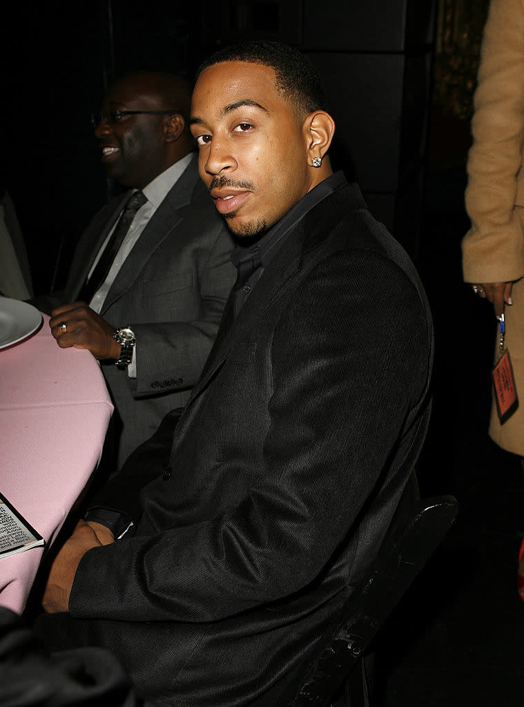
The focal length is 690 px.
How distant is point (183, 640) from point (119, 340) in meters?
0.91

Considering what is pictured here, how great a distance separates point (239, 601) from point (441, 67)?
1043 cm

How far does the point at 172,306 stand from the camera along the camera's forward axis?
199cm

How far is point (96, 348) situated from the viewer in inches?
66.1

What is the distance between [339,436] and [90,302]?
151cm

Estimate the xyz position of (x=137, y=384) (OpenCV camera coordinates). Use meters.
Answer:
(-0.34, 0.08, 1.87)

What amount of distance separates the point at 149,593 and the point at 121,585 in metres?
0.05

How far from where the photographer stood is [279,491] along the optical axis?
896 mm

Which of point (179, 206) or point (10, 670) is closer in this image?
point (10, 670)

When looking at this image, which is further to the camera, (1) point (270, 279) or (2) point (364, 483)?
(1) point (270, 279)

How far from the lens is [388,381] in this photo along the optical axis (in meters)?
0.88

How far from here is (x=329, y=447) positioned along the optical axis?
34.3 inches

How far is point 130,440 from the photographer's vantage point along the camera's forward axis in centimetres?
204

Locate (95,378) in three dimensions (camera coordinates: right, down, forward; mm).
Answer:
(-354, 54, 1474)

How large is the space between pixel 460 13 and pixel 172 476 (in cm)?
1005

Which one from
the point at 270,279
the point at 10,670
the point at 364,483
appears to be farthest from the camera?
the point at 270,279

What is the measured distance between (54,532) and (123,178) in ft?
4.93

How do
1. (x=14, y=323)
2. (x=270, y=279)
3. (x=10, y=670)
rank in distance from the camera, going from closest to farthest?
(x=10, y=670) < (x=270, y=279) < (x=14, y=323)

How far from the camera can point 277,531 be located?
0.90 m

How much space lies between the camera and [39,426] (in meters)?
1.26

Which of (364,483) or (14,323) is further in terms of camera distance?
(14,323)

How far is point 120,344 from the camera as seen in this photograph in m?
1.78

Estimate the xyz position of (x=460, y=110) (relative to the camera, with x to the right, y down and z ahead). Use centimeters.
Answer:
(305, -373, 1061)
